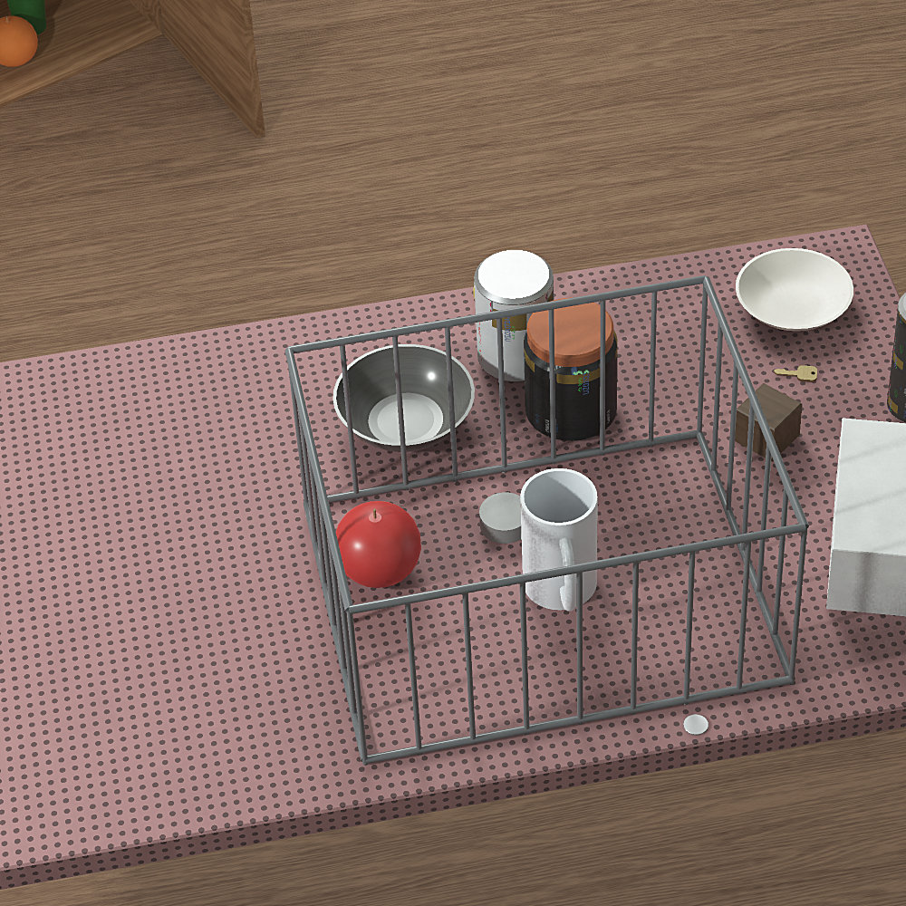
Q: What depth does the camera see the key located at (x=800, y=373) at?
[1] 62 cm
[2] 99 cm
[3] 252 cm
[4] 158 cm
A: 3
Q: What's the depth to the bowl located at (x=417, y=397)?
[1] 251 cm
[2] 493 cm
A: 1
Q: How far is the bowl located at (x=417, y=397) from the key located at (x=800, y=373)?
[1] 36 cm
[2] 220 cm
[3] 66 cm
[4] 121 cm
A: 1
Q: Depth-wise, which is further back, the coin located at (x=696, y=725) or the point at (x=785, y=133)?
[1] the coin located at (x=696, y=725)
[2] the point at (x=785, y=133)
A: 2
